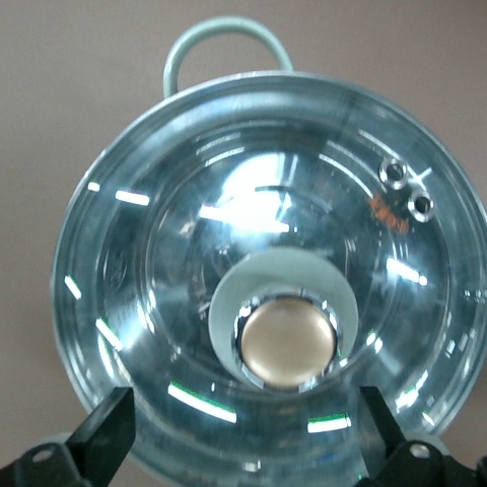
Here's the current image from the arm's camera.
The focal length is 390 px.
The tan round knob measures 3.5 cm across.
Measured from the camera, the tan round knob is 14.9 cm away.
